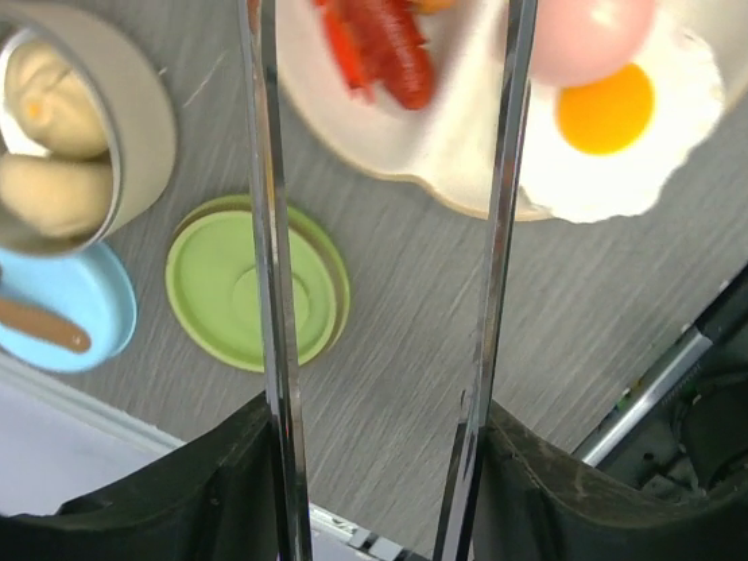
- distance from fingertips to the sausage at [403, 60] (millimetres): 161
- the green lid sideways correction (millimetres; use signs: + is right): -100
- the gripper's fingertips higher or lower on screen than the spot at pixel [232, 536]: higher
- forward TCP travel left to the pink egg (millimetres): 131
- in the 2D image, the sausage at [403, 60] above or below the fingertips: above
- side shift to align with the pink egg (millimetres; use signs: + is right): 75
